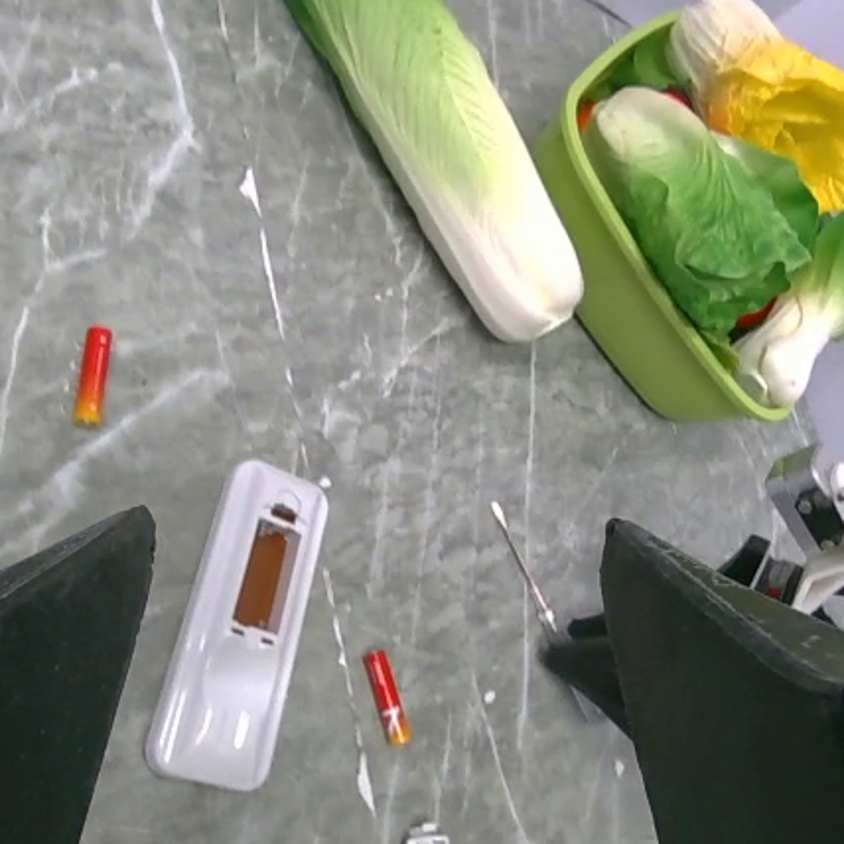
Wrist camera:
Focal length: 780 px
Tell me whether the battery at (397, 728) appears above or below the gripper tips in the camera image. In the camera image, the battery at (397, 728) is below the gripper tips.
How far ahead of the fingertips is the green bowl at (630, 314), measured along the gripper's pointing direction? The axial distance from the jaws to the green bowl at (630, 314) is 31.1 cm.
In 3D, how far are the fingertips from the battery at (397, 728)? The gap from the gripper tips to the battery at (397, 728) is around 23.4 cm.
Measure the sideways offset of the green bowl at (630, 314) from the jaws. The TCP must translate sideways to align with the green bowl at (630, 314), by 15.0 cm to the right.
